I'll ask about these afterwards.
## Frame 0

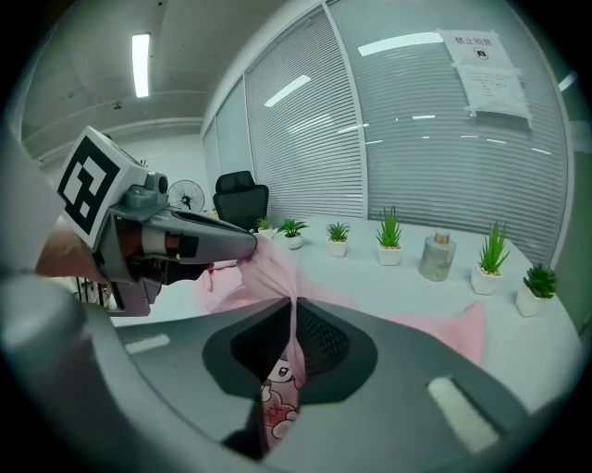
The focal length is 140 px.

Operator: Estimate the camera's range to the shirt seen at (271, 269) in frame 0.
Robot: Roughly 5.5 in.
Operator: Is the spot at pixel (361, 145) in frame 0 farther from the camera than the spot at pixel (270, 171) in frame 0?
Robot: No.
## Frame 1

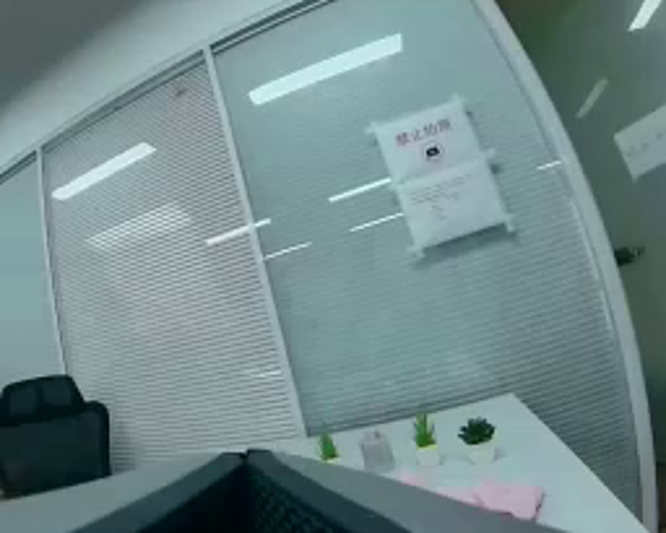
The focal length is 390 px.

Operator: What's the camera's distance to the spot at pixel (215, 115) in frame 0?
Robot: Roughly 67.7 in.
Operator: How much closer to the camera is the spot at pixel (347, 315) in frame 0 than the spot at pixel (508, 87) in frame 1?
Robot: 47.9 in.
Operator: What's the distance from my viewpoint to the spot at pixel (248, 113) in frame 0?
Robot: Roughly 44.5 in.
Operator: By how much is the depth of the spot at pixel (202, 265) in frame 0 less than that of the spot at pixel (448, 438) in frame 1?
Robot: 30.8 in.
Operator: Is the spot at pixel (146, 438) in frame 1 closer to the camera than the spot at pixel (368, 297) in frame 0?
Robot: No.
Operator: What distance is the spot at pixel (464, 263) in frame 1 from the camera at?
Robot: Roughly 50.3 in.
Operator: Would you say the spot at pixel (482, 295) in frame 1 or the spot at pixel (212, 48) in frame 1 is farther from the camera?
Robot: The spot at pixel (212, 48) in frame 1.
